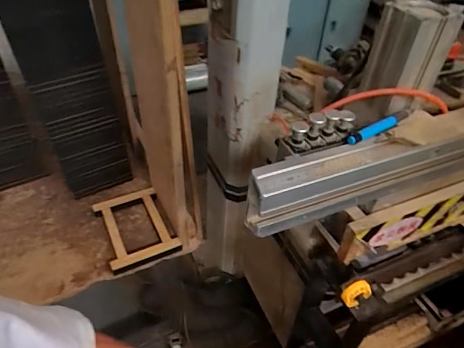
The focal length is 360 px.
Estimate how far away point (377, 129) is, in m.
0.426
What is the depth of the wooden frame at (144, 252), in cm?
101.7
